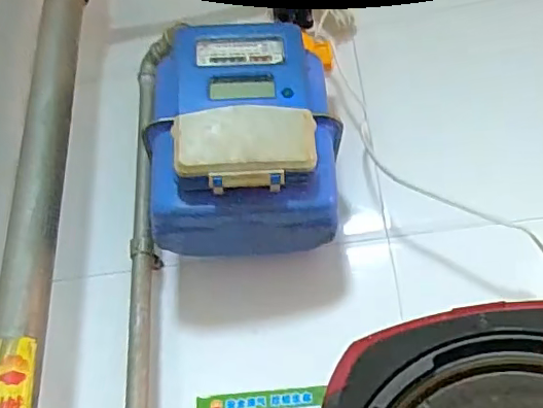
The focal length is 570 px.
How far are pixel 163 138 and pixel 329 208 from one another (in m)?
0.167

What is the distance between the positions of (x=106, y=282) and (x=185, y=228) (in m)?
0.223

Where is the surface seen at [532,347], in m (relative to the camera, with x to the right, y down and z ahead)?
(0.181, 0.100, 0.399)

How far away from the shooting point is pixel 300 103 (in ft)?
1.729

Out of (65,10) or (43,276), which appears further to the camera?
(65,10)

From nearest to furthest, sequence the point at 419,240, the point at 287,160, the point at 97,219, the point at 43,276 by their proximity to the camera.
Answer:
1. the point at 287,160
2. the point at 43,276
3. the point at 419,240
4. the point at 97,219

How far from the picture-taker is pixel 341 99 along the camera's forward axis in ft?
2.355

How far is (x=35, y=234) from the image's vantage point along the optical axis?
0.572 m

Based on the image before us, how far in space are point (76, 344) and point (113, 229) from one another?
16.5cm

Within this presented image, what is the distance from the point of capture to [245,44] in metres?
0.552

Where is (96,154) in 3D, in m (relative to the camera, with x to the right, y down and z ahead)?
(-0.228, -0.065, 0.747)

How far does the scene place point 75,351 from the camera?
2.096 ft

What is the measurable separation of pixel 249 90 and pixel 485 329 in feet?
0.932

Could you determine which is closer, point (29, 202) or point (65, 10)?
point (29, 202)

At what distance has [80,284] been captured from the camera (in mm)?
682

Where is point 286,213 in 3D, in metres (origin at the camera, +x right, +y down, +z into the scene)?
(0.014, 0.009, 0.534)

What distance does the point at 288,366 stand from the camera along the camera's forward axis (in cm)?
60.9

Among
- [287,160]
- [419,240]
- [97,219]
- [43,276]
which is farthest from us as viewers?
[97,219]

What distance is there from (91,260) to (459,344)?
18.20 inches

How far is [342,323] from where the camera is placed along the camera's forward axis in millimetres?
615

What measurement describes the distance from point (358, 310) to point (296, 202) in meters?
0.163

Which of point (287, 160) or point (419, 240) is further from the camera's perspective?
point (419, 240)

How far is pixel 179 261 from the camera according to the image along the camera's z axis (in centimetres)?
67.0
